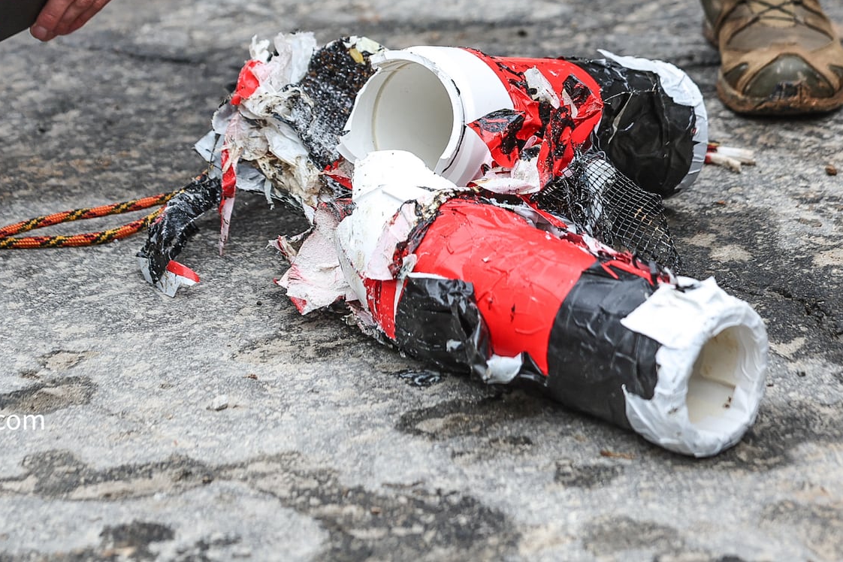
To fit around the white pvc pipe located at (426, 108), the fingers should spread 0.4 feet.
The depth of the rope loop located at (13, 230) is 4.6 feet.
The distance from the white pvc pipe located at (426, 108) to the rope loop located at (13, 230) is 1.1 feet.
